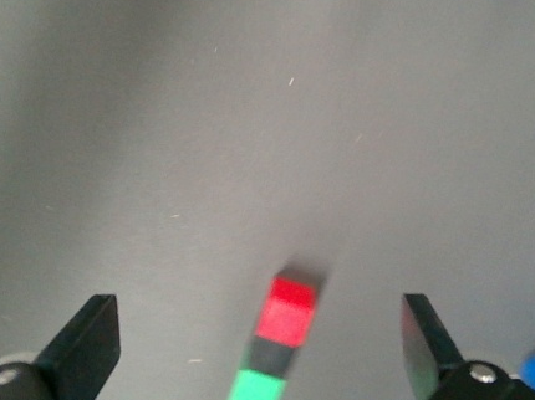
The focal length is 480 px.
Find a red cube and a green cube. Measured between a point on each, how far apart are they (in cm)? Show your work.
Red cube: at (288, 311), depth ≈ 37.7 cm
Green cube: at (258, 391), depth ≈ 40.9 cm
Gap in the image plane ≈ 8.5 cm
Depth gap = 40.9 − 37.7 = 3.2 cm
Total distance = √(gap in the image plane² + depth gap²) = √(8.5² + 3.2²) = 9.1 cm
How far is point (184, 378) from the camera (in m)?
0.428
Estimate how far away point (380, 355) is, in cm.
41.8
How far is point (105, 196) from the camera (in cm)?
40.2
